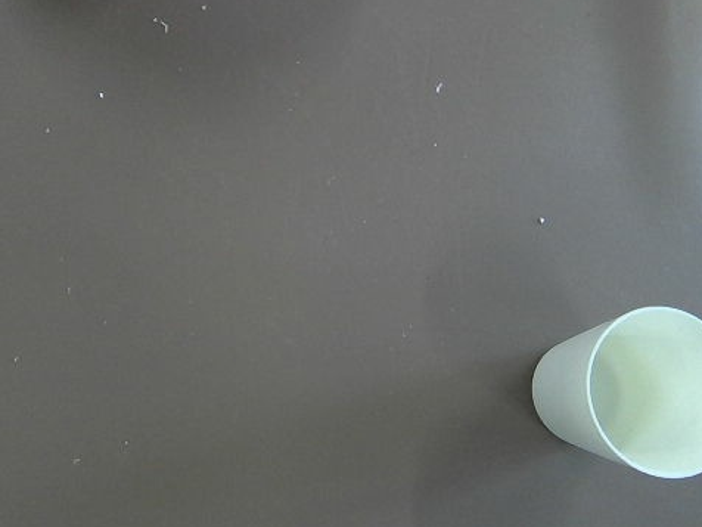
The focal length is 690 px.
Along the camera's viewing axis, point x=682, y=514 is 15 inches out.
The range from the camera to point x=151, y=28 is 15 inches.
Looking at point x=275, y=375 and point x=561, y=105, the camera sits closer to point x=275, y=375.
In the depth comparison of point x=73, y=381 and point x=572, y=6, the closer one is point x=73, y=381.
